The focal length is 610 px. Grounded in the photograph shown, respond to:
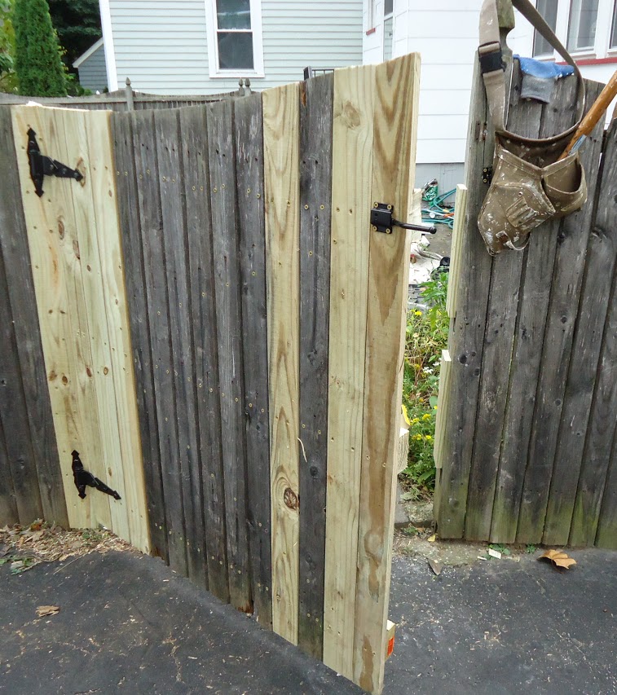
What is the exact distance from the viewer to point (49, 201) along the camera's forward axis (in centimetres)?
297

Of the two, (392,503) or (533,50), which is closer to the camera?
(392,503)

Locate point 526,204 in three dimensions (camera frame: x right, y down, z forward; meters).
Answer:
(0.92, -0.60, 2.59)

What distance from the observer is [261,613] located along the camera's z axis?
8.94 ft

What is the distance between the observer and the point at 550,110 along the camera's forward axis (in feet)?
8.74

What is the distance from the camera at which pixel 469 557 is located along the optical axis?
3305mm

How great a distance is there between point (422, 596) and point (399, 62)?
243 cm

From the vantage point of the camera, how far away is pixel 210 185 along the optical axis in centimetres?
231

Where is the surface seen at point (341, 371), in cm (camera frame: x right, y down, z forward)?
(11, 8, 210)

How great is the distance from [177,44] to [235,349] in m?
12.1

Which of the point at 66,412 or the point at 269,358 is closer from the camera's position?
the point at 269,358

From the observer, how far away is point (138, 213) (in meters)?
2.65

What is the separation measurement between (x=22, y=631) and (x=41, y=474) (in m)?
0.91

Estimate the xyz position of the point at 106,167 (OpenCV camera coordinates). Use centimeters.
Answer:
(-89, -79, 271)

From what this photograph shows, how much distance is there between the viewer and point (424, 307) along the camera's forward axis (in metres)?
6.09

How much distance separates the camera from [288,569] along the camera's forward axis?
98.8 inches

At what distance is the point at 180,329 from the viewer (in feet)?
8.71

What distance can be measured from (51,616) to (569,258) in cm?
294

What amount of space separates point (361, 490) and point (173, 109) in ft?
5.29

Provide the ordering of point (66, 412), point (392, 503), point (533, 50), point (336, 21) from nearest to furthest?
point (392, 503) < point (66, 412) < point (533, 50) < point (336, 21)

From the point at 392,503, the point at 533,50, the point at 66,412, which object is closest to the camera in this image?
the point at 392,503

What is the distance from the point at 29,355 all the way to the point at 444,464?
2271 millimetres

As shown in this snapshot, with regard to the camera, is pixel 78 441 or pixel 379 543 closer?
pixel 379 543
